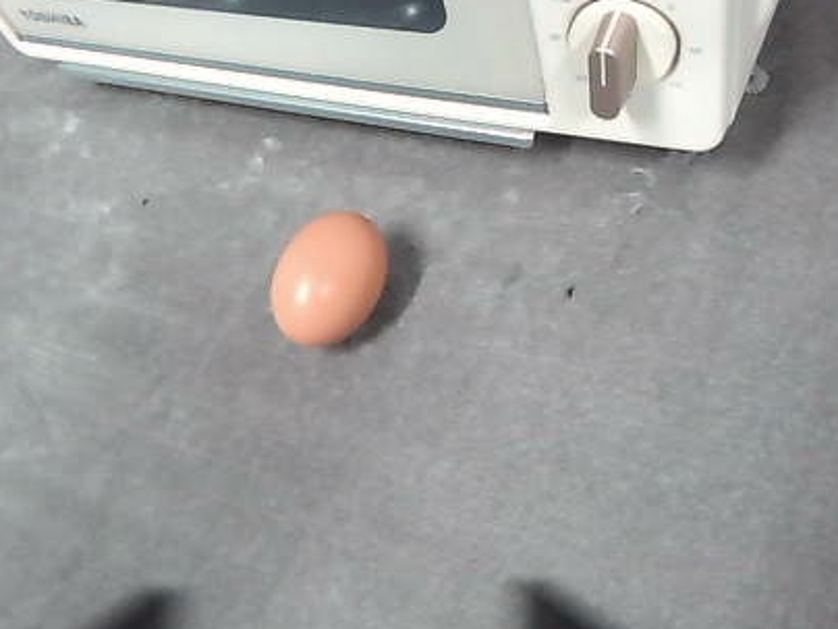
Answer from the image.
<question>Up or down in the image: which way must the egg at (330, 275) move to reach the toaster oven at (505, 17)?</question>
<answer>Up</answer>
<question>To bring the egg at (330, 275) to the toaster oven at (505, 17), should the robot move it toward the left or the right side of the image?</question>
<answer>Right</answer>
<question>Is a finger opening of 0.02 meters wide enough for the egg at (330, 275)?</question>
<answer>No</answer>
